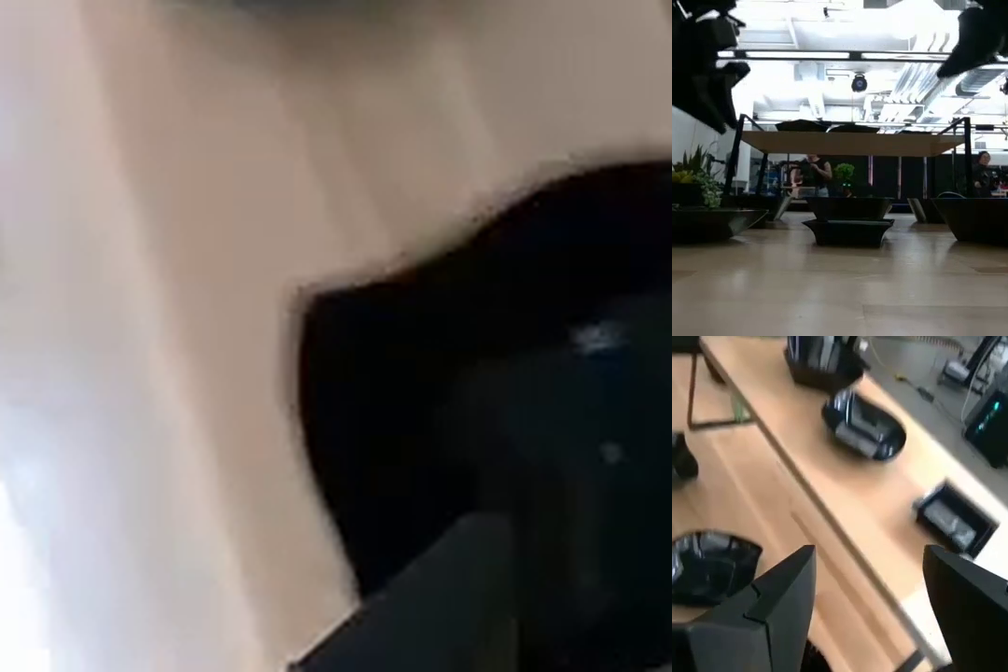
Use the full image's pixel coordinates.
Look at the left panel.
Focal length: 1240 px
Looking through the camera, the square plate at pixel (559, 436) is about 23 centimeters away.
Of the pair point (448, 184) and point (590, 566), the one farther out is point (448, 184).
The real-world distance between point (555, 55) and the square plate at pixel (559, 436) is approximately 8 centimeters.
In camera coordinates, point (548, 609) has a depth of 23 centimeters.
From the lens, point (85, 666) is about 31 centimeters away.
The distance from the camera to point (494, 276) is 23 centimeters.
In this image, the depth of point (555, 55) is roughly 26 centimeters.
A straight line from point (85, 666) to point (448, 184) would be 14 centimeters long.
